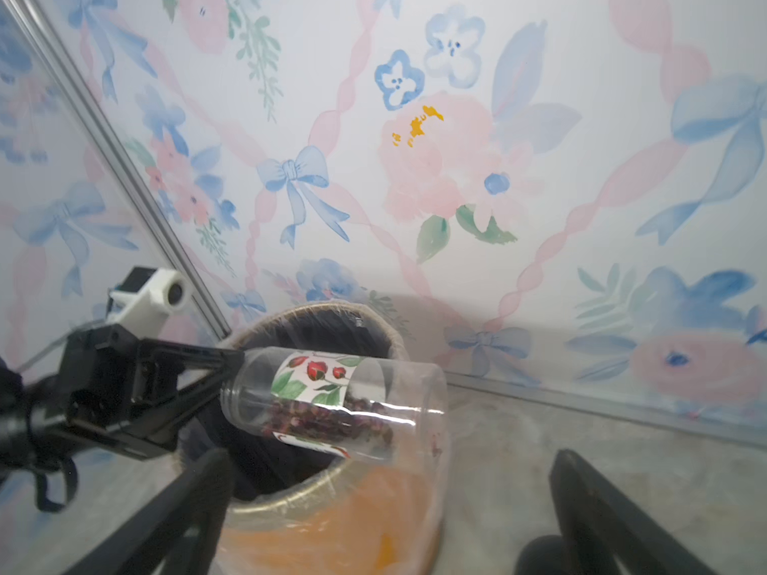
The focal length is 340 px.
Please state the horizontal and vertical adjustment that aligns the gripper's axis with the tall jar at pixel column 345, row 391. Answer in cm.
left: 3.6 / down: 8.5

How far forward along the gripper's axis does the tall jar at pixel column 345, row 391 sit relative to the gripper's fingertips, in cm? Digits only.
11.4

